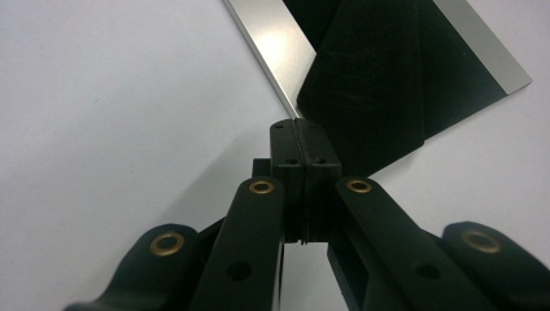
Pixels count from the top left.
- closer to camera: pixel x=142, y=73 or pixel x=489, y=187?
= pixel x=142, y=73
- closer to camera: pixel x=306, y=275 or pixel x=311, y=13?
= pixel x=306, y=275
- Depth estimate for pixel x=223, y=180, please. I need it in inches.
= 4.8
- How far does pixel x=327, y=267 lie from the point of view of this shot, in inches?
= 4.7
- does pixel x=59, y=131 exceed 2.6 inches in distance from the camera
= yes
